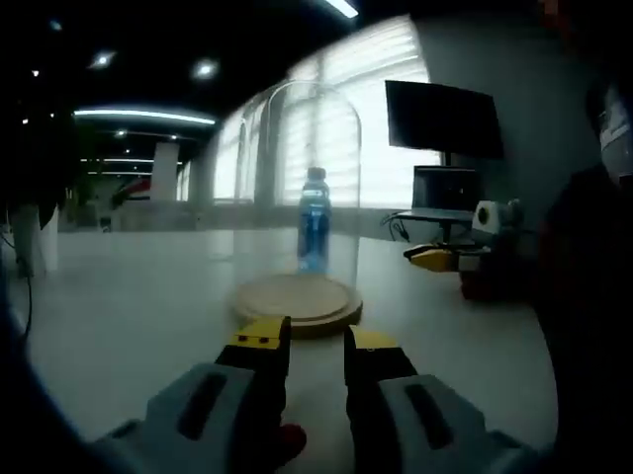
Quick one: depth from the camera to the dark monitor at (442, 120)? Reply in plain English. Looking through the camera, the dark monitor at (442, 120) is about 0.818 m away.
